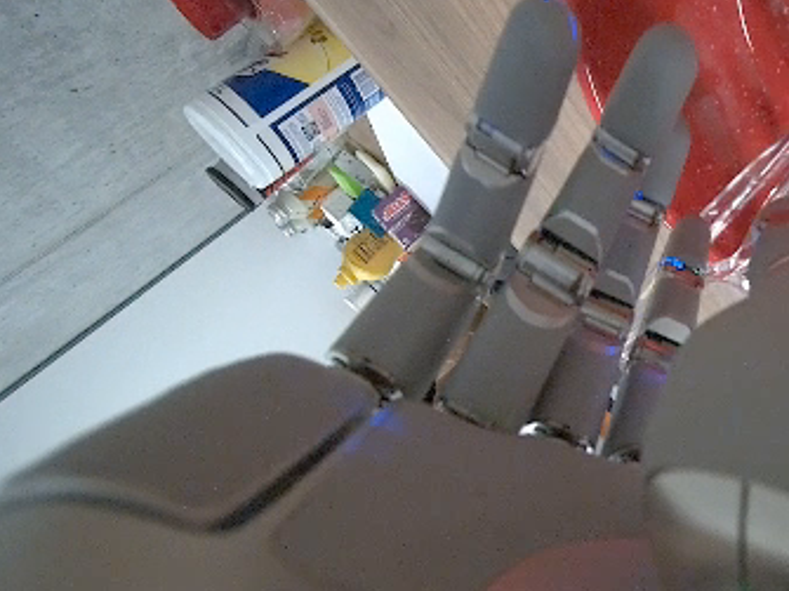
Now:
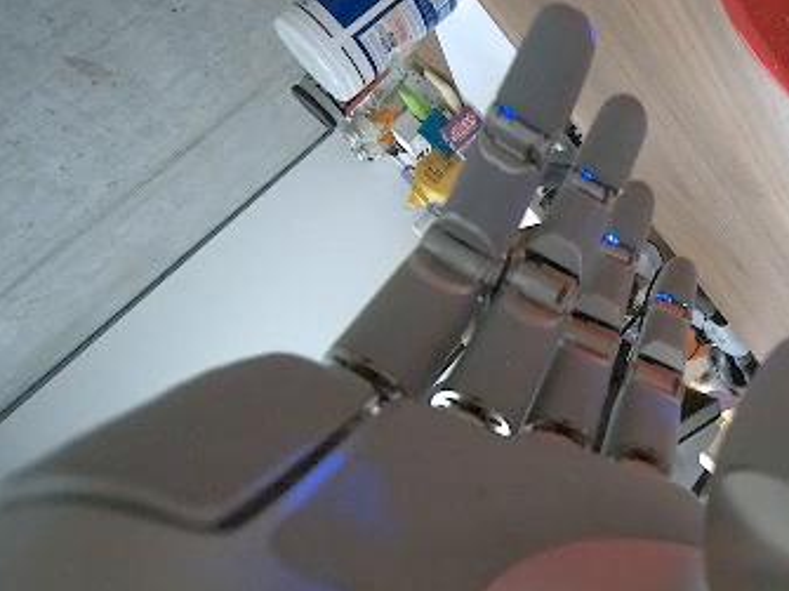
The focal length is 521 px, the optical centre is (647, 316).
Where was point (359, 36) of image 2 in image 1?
[277, 125]
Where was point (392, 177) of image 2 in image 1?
[323, 251]
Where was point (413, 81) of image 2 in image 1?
[344, 161]
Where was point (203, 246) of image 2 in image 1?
[104, 323]
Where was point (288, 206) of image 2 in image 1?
[207, 279]
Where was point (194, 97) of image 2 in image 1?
[96, 174]
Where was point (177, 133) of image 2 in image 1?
[75, 210]
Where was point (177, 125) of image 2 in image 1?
[75, 203]
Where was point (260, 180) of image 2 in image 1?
[176, 252]
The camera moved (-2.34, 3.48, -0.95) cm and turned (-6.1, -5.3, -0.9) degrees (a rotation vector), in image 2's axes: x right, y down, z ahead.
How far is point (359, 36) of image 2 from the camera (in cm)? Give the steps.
In image 1: (277, 125)
Lens distortion: small, but non-square pixels can throw off triangulation
Depth by eye ≈ 63.1 cm
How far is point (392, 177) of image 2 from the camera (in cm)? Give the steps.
In image 1: (323, 251)
Lens distortion: small, but non-square pixels can throw off triangulation
Depth by eye ≈ 206.4 cm
